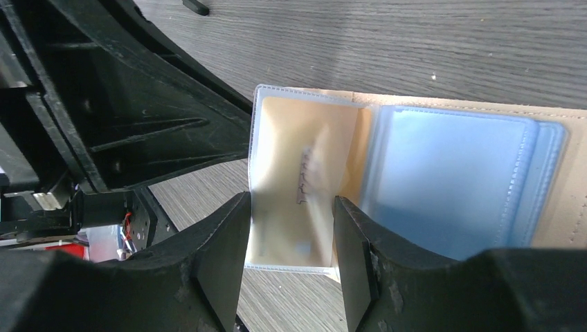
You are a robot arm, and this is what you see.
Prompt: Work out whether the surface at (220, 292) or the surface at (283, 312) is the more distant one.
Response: the surface at (283, 312)

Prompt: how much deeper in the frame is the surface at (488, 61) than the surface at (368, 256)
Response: 1.6 inches

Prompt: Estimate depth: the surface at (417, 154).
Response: 5.1 inches

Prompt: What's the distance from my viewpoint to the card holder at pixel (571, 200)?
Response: 3.9 inches

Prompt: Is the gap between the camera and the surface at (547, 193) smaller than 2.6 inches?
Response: no

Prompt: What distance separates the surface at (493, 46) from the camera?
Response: 4.6 inches

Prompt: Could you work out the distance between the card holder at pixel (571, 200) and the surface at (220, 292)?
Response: 4.7 inches

